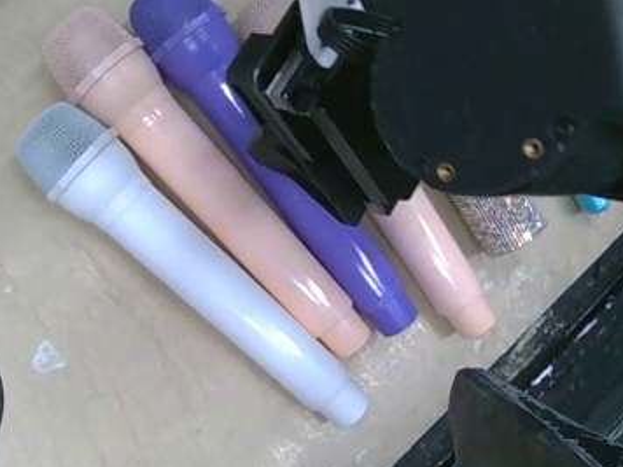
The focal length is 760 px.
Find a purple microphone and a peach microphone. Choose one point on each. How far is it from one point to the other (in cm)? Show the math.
Purple microphone: pixel (177, 18), depth ≈ 39.1 cm
Peach microphone: pixel (100, 65), depth ≈ 37.6 cm
Difference across the image ≈ 4.6 cm
Depth difference = 39.1 - 37.6 = 1.5 cm
Distance = sqrt(difference across the image^2 + depth difference^2) = sqrt(4.6^2 + 1.5^2) = 4.8 cm
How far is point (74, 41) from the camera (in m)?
0.376
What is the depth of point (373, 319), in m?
0.433
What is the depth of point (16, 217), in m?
0.405
